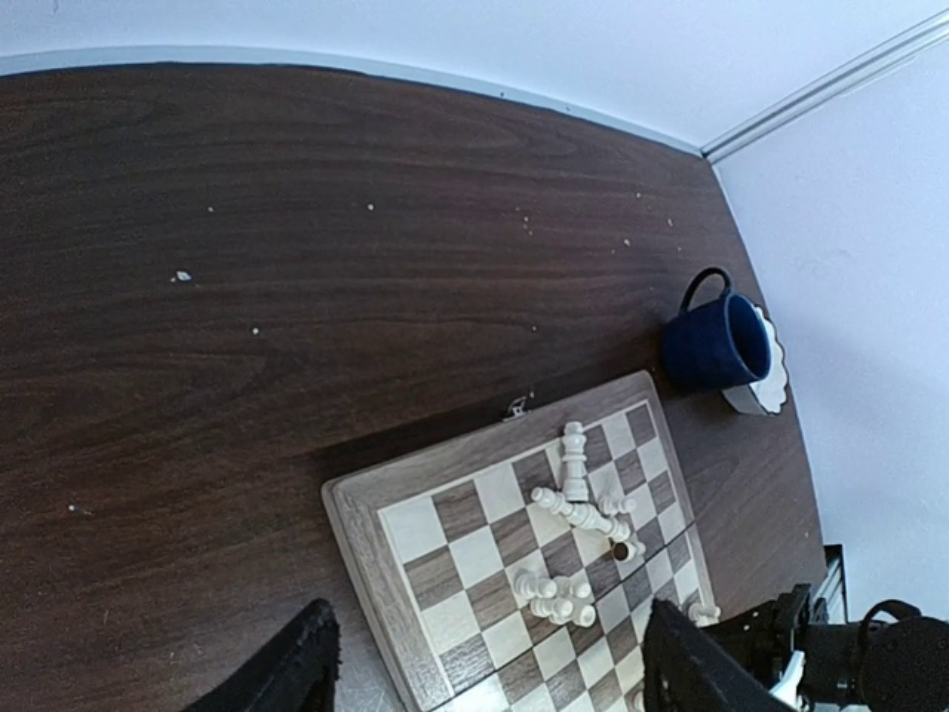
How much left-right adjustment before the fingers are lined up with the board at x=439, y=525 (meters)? Left by 0.03 m.
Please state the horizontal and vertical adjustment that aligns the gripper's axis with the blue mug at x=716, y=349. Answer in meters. Right by 0.20 m and down by 0.07 m.
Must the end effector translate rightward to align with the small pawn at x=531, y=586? Yes.
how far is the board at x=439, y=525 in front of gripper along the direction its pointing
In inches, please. 6 in.
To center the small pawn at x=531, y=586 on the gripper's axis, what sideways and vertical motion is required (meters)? Right by 0.03 m and down by 0.16 m.
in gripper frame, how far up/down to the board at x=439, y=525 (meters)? Down by 0.11 m.
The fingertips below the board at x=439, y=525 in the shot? Yes.
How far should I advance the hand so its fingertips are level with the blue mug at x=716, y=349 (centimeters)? 33 cm.
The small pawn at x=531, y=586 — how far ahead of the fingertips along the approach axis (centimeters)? 15 cm.
